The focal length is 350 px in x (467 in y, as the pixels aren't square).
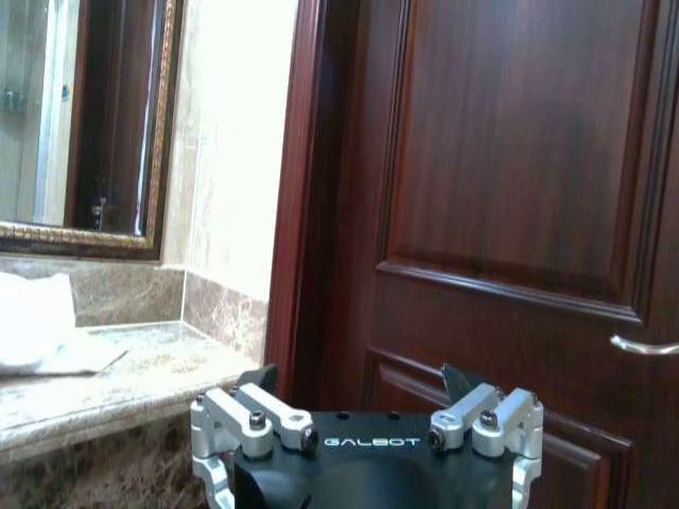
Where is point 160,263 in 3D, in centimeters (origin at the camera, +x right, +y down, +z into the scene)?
(-49.9, 1.3, 92.9)

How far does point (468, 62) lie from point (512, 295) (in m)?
0.327

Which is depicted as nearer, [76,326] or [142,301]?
[76,326]

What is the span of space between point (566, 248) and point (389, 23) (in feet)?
1.607

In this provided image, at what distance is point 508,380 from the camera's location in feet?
1.878

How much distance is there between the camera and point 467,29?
644 millimetres

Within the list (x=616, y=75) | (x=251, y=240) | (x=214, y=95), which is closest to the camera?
(x=616, y=75)

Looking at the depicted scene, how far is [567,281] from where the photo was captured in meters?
0.530

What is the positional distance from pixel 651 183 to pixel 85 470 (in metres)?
0.884

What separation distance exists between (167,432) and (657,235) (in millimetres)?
804

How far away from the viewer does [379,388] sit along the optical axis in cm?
71.9

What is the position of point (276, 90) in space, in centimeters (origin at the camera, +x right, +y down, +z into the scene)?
(-16.5, -29.6, 82.2)

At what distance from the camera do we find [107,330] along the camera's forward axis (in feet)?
2.652

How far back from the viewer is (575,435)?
20.23 inches

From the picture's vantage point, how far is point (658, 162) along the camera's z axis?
47.2 cm

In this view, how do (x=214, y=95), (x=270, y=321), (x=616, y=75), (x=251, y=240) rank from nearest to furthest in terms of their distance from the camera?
1. (x=616, y=75)
2. (x=270, y=321)
3. (x=251, y=240)
4. (x=214, y=95)

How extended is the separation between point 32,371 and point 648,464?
0.931 m

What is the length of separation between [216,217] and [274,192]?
0.735 ft

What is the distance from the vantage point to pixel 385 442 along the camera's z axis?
13.4 cm

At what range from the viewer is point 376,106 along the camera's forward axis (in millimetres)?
756

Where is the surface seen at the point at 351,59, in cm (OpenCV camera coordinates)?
(1.3, -33.6, 78.7)

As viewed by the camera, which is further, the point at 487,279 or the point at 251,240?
the point at 251,240
